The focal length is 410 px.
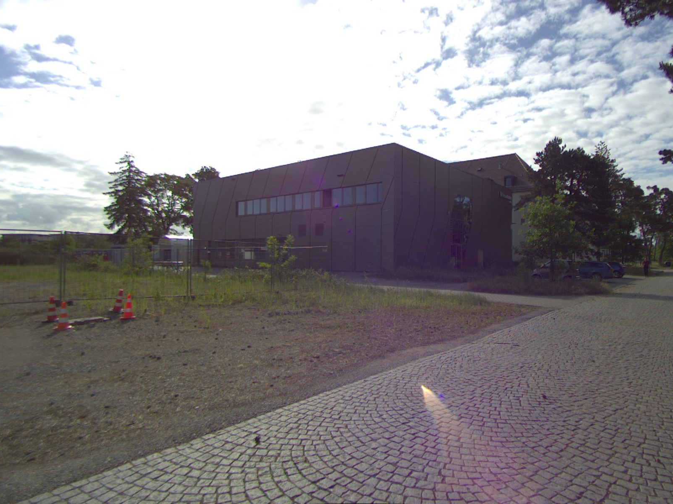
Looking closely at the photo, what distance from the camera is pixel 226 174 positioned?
155ft

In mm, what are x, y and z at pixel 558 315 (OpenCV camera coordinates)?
(5589, 1531, 10063)

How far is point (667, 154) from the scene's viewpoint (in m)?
31.2

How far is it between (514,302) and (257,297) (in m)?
8.56

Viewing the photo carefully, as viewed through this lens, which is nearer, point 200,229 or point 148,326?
point 148,326

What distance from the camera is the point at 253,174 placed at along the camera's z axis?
44147mm

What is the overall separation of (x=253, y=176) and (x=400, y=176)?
1763cm

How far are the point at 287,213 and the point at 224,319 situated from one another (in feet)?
106

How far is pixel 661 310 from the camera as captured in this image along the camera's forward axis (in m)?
11.1

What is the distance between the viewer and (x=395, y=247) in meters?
32.8

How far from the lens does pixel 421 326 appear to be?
8653 mm

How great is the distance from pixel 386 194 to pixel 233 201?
20654 mm

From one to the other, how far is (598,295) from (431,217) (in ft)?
72.6

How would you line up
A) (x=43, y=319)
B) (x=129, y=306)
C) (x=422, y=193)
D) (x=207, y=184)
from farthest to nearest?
(x=207, y=184) → (x=422, y=193) → (x=129, y=306) → (x=43, y=319)

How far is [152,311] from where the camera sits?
9912mm

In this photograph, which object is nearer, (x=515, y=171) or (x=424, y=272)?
(x=424, y=272)

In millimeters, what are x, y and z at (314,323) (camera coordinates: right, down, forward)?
(-458, 1456, 8813)

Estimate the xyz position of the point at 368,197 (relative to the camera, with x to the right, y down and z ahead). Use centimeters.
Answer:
(290, -473, 3712)

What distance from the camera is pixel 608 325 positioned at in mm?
8551

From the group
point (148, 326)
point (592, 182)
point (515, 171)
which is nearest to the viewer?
point (148, 326)

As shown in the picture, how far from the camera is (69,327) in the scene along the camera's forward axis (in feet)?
26.4

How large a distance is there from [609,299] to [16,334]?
16243 millimetres

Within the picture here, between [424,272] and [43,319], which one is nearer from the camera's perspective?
[43,319]
